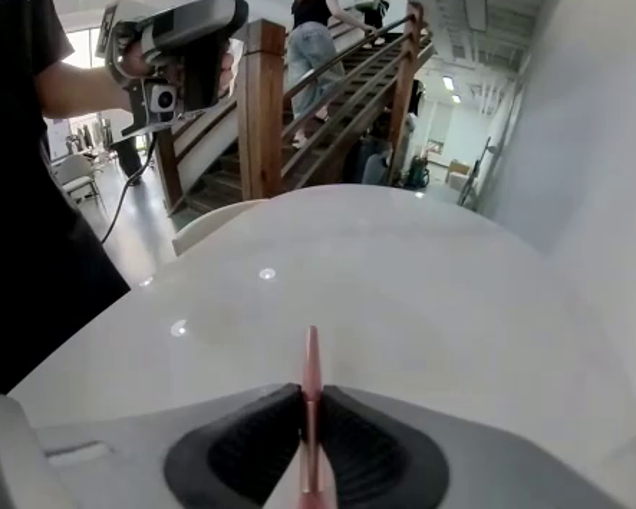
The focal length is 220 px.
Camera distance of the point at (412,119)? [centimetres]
About 288.8 centimetres from the camera.
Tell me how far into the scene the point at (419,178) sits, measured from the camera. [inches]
I'd estimate 153.1 inches.
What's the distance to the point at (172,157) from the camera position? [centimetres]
Roughly 186.7 centimetres.
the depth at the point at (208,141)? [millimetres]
2125 millimetres.
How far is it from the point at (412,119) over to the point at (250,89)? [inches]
roughly 115.7 inches
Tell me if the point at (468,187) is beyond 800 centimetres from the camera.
nope
